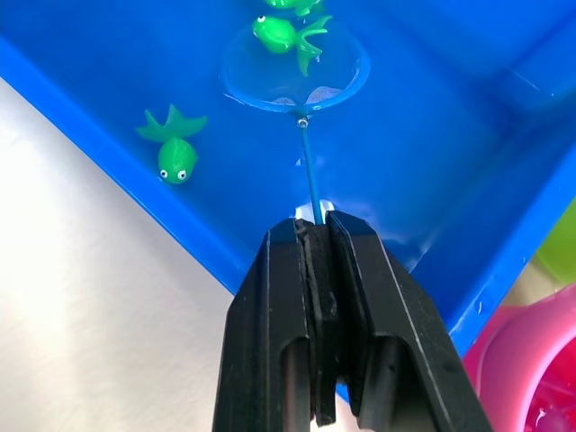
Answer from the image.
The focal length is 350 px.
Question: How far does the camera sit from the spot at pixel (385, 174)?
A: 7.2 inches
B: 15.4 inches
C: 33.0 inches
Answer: A

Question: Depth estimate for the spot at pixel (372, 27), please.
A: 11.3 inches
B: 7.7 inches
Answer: B

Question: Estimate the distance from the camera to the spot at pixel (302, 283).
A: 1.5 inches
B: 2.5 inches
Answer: B

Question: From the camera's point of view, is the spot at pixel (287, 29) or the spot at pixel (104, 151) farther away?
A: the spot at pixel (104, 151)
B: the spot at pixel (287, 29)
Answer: B

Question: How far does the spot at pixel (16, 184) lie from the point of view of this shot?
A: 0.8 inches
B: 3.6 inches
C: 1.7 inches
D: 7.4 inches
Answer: D

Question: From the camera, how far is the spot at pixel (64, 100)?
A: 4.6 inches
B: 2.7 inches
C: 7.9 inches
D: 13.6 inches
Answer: A

